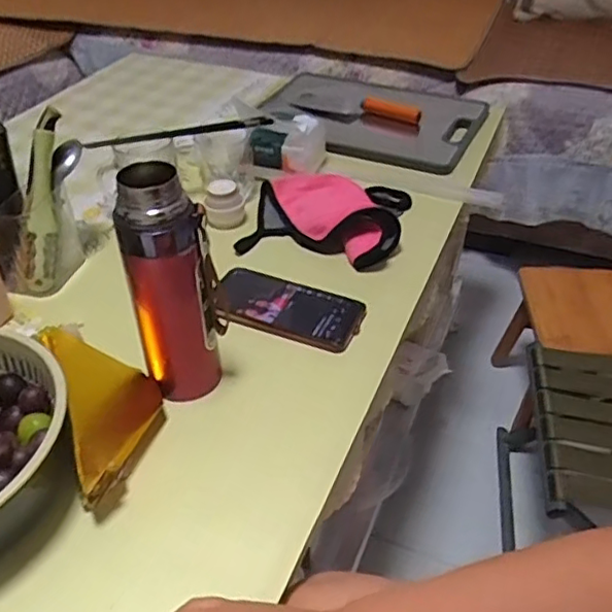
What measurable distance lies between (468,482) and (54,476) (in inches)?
30.34

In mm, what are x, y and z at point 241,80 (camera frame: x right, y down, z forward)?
(-121, -424, 1194)

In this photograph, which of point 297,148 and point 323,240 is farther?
point 297,148

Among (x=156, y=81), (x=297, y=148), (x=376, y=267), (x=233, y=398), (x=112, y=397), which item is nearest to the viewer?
(x=112, y=397)

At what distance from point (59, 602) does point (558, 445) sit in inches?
24.38

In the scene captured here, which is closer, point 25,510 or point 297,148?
point 25,510

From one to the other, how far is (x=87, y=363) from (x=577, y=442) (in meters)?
0.623

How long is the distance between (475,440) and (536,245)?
61.2 centimetres

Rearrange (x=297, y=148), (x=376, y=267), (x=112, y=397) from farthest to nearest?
(x=297, y=148)
(x=376, y=267)
(x=112, y=397)

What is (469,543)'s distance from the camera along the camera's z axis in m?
1.072

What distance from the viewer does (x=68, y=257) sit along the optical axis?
0.720 meters

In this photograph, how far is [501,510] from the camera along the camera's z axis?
42.78 inches

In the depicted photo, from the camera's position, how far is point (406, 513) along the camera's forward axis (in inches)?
42.19

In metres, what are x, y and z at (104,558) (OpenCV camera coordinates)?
(-0.154, 0.193, 0.484)

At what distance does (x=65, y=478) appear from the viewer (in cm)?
50.7

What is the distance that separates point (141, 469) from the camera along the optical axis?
536 mm

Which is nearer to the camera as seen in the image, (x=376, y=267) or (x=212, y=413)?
(x=212, y=413)

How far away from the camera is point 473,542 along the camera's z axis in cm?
107.3

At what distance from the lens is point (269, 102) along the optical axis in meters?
1.196

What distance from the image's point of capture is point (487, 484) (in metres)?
1.089

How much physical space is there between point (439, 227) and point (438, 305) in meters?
0.439

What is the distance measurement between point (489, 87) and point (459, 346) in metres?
0.544

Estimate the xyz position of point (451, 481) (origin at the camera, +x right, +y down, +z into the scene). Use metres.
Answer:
(0.251, 0.302, 1.089)
